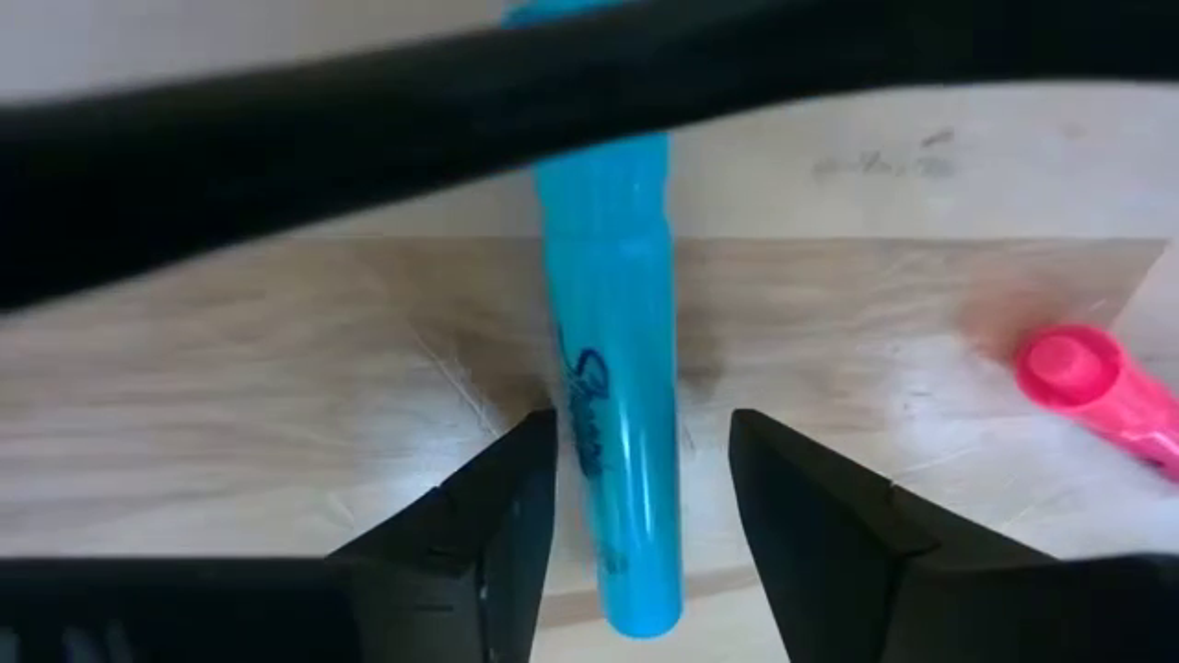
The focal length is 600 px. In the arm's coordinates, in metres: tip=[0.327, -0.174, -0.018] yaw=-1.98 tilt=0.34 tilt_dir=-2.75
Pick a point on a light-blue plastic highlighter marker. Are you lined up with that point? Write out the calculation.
Light-blue plastic highlighter marker: pixel (618, 459)
Where the gripper would land: (648, 441)
Gap right in the image: about -0.009 m
Gap up in the image: about 0.007 m (measured in the arm's xy plane; from this camera angle, the point appears below the landing spot)
Image right, in the arm's axes = (cos(yaw), sin(yaw)) = (cos(-1.98), sin(-1.98)) = (-0.398, -0.917)
Image up, in the arm's axes = (-sin(yaw), cos(yaw)) = (0.917, -0.398)
Move = gap right * image right + gap up * image up = -0.009 * (-0.398, -0.917) + 0.007 * (0.917, -0.398) = (0.010, 0.005) m
Target = tip + move = (0.327, -0.174) + (0.010, 0.005) = (0.337, -0.169) m
Length of the move = sqrt(0.010^2 + 0.005^2) = 0.011 m
Lined up (within 0.02 m)? 0.011 < 0.02, so yes
